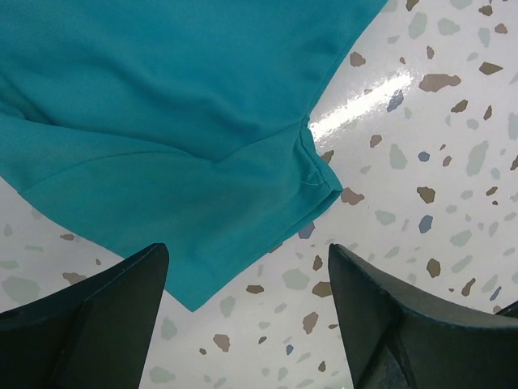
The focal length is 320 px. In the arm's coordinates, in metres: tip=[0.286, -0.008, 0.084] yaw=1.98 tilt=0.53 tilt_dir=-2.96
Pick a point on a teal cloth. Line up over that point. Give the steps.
Teal cloth: at (154, 115)
Going straight down, the gripper lands at: (237, 204)
Offset right in the image ≈ -0.048 m
Offset up in the image ≈ 0.057 m
Image right, in the arm's axes = (cos(yaw), sin(yaw)) = (cos(1.98), sin(1.98)) = (-0.398, 0.917)
Image up, in the arm's axes = (-sin(yaw), cos(yaw)) = (-0.917, -0.398)
Move = offset right × image right + offset up × image up = -0.048 × (-0.398, 0.917) + 0.057 × (-0.917, -0.398) = (-0.033, -0.067) m
Target = tip + move = (0.286, -0.008) + (-0.033, -0.067) = (0.253, -0.075) m
Length of the move = √((-0.033)² + (-0.067)²) = 0.075 m
Lined up before the move (within 0.02 m)? 0.075 ≥ 0.02, so no
